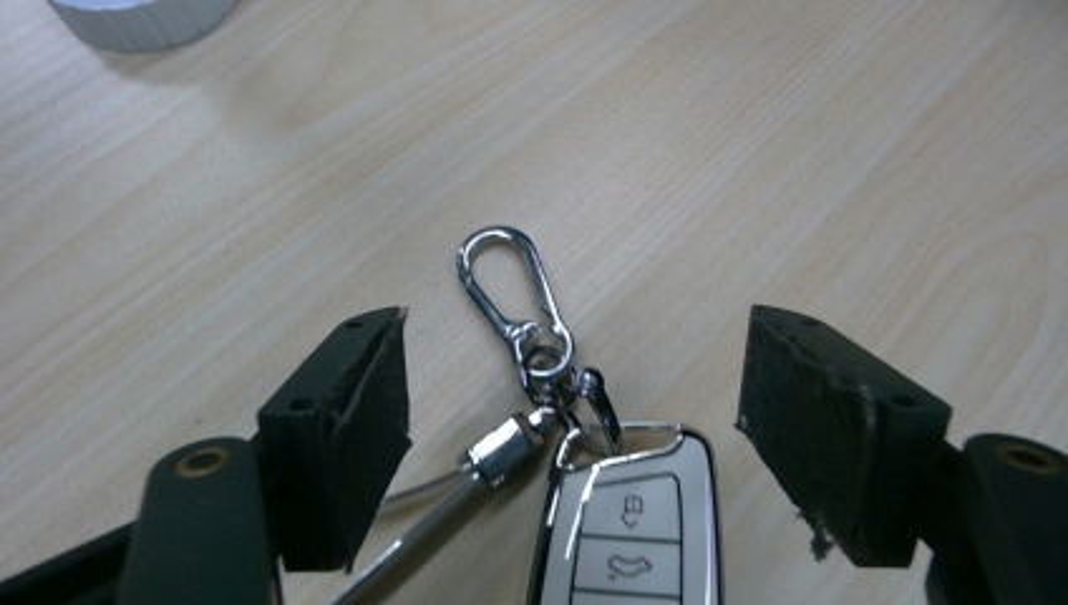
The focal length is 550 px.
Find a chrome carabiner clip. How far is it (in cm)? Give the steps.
Position in the image: (540, 346)
Opposite edges: (498, 330), (552, 299)
Size in the image = √((552 − 498)² + (330 − 299)²) = 62 px
Real size ≈ 1.6 cm
Distance = focal length × real size ÷ size in the image = 550 × 1.6 ÷ 62 = 14.2 cm
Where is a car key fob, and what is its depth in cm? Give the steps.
Position in the image: (628, 540)
Opposite edges: (545, 514), (716, 514)
Size in the image = 716 − 545 = 171 px
Real size ≈ 3.6 cm
Distance = focal length × real size ÷ size in the image = 550 × 3.6 ÷ 171 = 11.6 cm
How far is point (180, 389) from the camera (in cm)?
13.6
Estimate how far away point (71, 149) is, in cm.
16.2
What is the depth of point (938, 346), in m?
0.146
